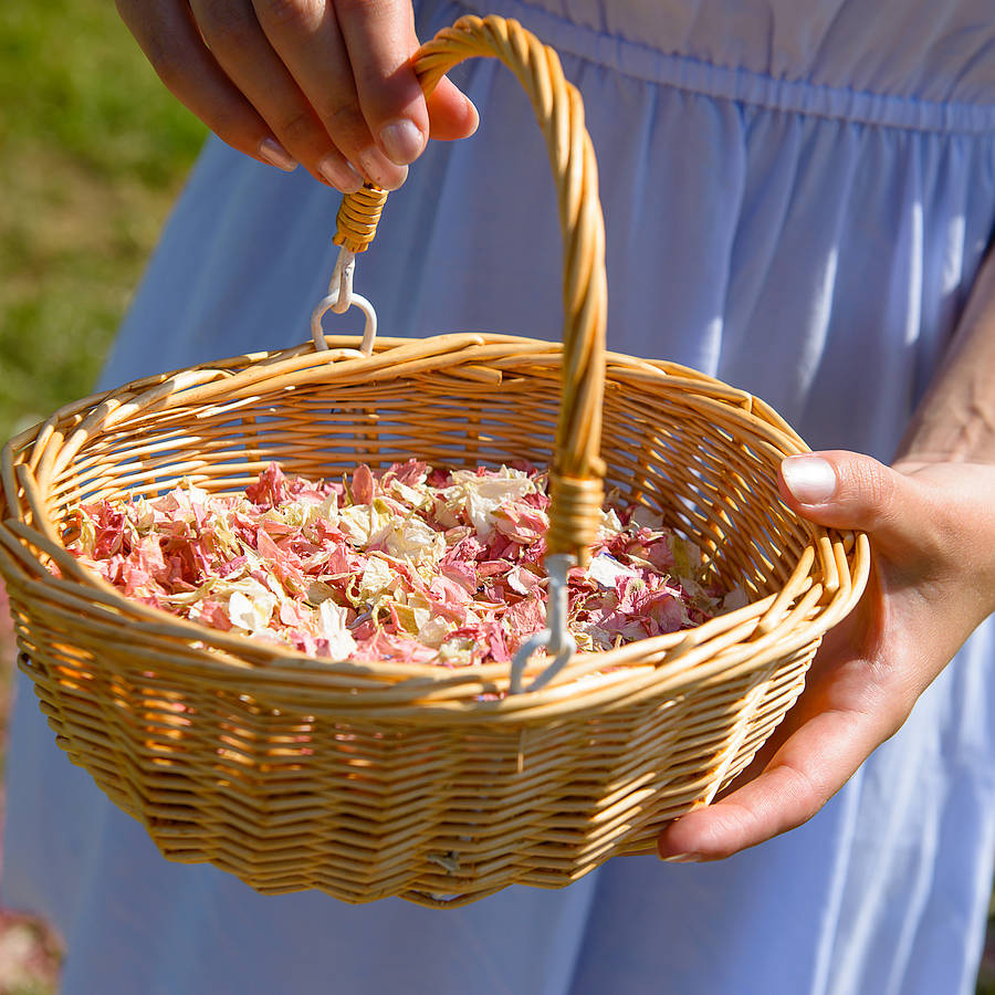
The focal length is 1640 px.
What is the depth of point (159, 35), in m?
0.528
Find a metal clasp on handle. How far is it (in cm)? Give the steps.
Location: (552, 630)
Opposite edges: (532, 690), (568, 554)
Span in pixels = √((568 − 532)² + (690 − 554)²) = 141 px
True span ≈ 3.8 cm
Depth = focal length × true span / span in pixels = 1640 × 3.8 / 141 = 44.2 cm
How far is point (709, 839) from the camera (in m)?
0.490
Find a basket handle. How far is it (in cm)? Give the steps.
Location: (577, 259)
Opposite edges: (489, 20), (586, 559)
Span in pixels = √((586 − 489)² + (559 − 20)²) = 548 px
True span ≈ 15.0 cm
Depth = focal length × true span / span in pixels = 1640 × 15.0 / 548 = 44.9 cm
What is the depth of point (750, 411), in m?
0.574
